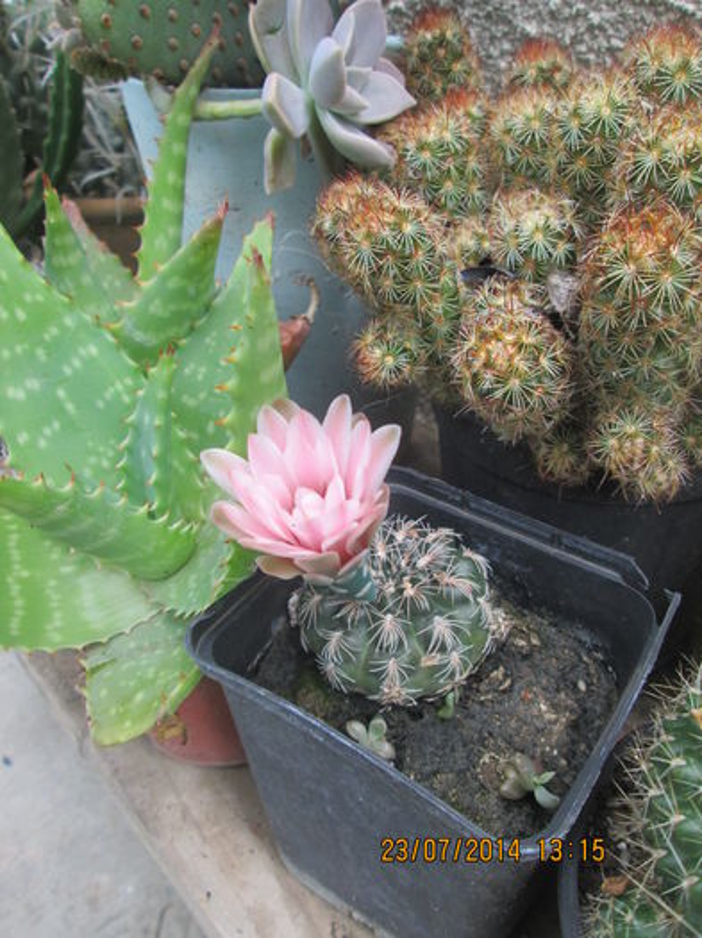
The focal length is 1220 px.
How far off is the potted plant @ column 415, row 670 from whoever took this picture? Its depth is about 279 millimetres.
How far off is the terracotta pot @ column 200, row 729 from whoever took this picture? Its depth is about 337 millimetres.
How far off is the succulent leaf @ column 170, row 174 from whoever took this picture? Its depth is about 325 millimetres.
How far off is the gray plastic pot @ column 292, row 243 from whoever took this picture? Its depth is about 386 millimetres.
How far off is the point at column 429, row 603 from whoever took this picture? Its depth is about 279 millimetres.
